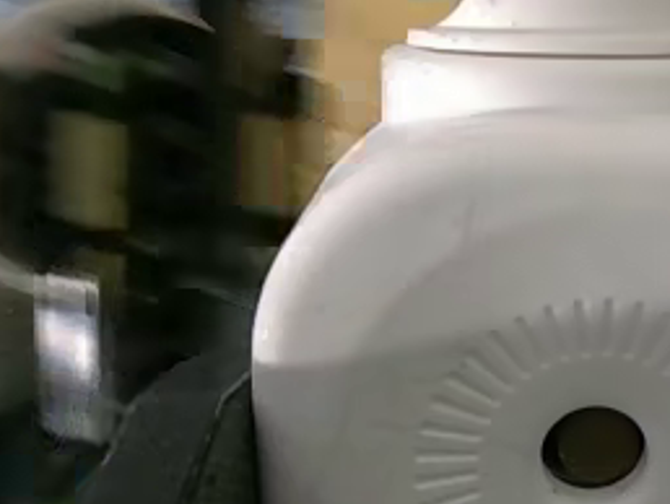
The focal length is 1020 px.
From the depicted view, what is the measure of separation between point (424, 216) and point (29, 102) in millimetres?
129

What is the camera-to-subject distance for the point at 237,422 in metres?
0.085

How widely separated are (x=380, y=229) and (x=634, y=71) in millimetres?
23

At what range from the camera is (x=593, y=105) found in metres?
0.077

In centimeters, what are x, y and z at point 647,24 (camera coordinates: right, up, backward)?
(2.4, 1.8, -7.6)

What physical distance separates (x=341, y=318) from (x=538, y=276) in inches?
0.60

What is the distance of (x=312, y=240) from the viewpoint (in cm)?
7.9

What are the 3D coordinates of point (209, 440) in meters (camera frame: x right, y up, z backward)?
(-0.009, -0.014, -0.079)

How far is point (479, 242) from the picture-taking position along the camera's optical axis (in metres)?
0.075

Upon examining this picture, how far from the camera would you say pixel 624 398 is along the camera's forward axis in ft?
0.250

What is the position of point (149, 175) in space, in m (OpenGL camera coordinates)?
(-0.033, 0.014, -0.190)

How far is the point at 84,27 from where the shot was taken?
0.612 feet

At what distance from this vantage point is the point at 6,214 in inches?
7.63

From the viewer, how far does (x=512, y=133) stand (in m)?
0.076

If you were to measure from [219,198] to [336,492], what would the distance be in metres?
0.118

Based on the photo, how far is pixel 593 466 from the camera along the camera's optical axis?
0.266 feet

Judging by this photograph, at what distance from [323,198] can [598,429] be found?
2.9cm

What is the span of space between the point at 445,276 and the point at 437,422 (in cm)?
1.2
